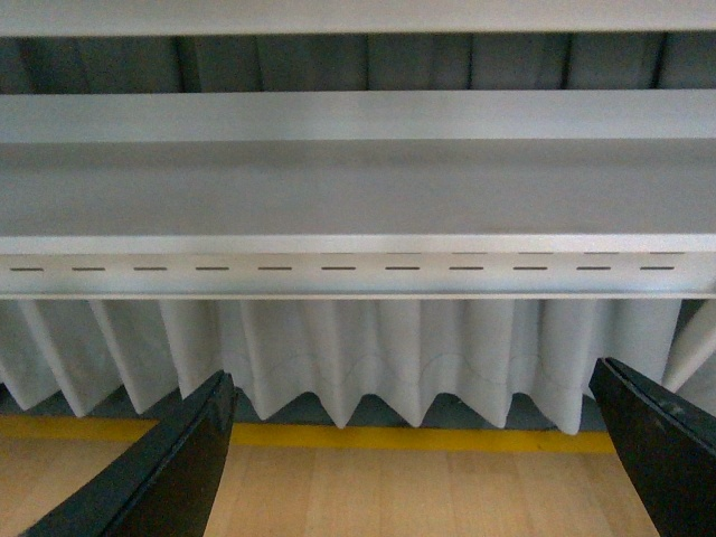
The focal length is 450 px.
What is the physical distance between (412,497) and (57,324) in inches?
27.84

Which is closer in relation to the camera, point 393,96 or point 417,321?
point 393,96

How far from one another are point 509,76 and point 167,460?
63.3 centimetres

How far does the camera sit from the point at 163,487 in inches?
2.74

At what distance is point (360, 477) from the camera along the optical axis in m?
0.761

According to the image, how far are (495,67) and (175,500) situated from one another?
0.628 meters

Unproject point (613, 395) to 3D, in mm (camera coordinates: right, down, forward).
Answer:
(53, 25, 91)

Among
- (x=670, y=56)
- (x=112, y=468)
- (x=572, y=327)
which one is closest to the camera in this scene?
(x=112, y=468)

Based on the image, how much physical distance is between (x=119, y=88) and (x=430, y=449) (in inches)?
29.57

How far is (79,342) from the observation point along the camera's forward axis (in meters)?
0.816

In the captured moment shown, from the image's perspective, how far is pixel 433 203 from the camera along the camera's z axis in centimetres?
47.4

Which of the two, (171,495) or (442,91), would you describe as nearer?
(171,495)

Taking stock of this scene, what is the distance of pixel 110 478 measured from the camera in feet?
0.219

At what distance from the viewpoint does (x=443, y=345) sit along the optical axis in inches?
32.15

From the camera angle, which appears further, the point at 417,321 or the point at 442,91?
the point at 417,321

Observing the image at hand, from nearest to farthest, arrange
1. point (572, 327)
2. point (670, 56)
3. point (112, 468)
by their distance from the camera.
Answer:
1. point (112, 468)
2. point (670, 56)
3. point (572, 327)

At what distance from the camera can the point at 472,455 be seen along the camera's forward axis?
30.42 inches

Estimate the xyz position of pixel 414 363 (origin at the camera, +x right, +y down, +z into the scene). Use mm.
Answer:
(97, 154, 771)

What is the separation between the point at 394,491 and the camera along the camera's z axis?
0.748m

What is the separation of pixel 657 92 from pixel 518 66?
0.180 metres

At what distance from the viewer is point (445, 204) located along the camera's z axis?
1.554 feet

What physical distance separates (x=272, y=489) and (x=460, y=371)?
0.385m

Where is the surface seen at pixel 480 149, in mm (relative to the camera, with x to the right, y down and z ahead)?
(162, -165, 590)
